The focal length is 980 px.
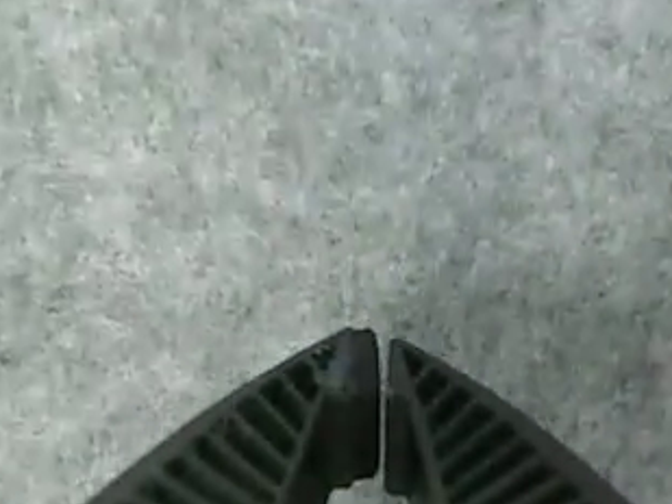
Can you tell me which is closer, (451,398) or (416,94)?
(451,398)

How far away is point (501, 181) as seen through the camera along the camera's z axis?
0.136m

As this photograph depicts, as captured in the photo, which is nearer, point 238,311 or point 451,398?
point 451,398

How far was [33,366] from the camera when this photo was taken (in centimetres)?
14.3

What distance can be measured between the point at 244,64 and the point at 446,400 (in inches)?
2.25

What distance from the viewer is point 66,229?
0.143 metres

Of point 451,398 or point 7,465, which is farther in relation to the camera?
point 7,465

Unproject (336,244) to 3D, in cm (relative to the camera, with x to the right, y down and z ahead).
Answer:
(0.0, -0.1, 13.9)

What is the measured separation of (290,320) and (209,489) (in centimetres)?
4.0

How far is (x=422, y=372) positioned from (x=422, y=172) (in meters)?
0.031

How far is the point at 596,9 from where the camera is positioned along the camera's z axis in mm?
136

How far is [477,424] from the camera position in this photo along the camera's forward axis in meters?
0.114

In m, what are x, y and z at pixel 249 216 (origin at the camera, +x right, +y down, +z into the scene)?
(-0.012, -0.005, 0.140)

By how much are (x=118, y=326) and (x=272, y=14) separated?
49 millimetres

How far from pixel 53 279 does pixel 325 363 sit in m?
0.044

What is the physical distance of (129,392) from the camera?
141mm

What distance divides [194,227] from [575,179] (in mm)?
54

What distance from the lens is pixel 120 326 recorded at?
14.2cm

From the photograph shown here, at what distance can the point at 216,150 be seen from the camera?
0.141 metres

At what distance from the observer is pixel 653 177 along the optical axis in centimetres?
13.4

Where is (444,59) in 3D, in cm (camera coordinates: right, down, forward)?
(1.5, -2.7, 13.8)
